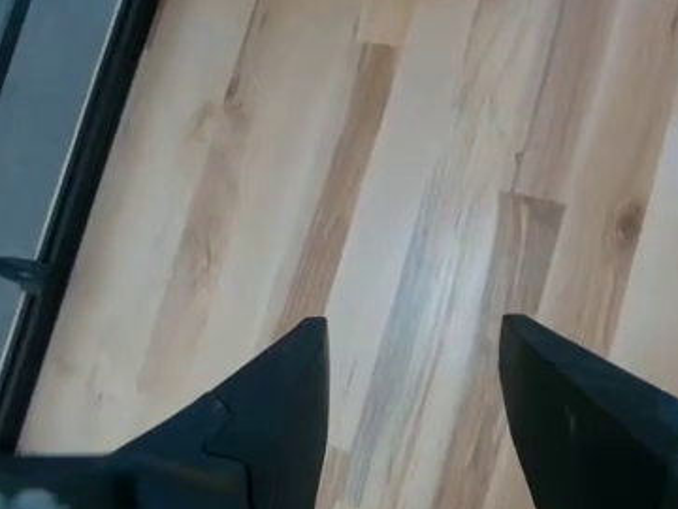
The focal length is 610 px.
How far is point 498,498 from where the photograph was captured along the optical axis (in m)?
0.354

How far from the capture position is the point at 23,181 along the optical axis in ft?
5.756

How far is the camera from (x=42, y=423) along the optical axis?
490mm

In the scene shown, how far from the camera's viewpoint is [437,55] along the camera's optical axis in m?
0.407

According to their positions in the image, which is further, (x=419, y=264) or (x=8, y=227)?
(x=8, y=227)

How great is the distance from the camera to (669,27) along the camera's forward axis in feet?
1.158

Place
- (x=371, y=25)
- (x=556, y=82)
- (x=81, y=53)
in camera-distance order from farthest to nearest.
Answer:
1. (x=81, y=53)
2. (x=371, y=25)
3. (x=556, y=82)

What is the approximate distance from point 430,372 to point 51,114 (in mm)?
1696

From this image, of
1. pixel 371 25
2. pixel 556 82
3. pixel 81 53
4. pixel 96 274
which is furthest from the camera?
pixel 81 53

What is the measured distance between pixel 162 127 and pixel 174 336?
0.165 metres

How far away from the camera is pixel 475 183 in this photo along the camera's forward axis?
1.263 ft

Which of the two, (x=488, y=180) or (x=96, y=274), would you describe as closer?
(x=488, y=180)

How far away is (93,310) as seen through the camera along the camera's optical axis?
486 mm

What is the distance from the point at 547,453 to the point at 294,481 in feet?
0.116

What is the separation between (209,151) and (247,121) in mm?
38

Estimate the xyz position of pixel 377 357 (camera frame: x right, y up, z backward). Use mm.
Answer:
(25, -66, -394)

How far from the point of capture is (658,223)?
0.341 meters

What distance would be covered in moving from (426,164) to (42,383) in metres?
0.348

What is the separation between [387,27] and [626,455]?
15.91 inches

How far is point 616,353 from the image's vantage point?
340 millimetres

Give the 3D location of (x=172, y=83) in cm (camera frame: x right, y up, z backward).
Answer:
(-13.3, 13.6, -48.8)

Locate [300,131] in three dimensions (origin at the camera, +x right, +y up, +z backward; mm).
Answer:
(-27, 89, -439)

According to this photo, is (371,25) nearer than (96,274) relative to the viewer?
Yes
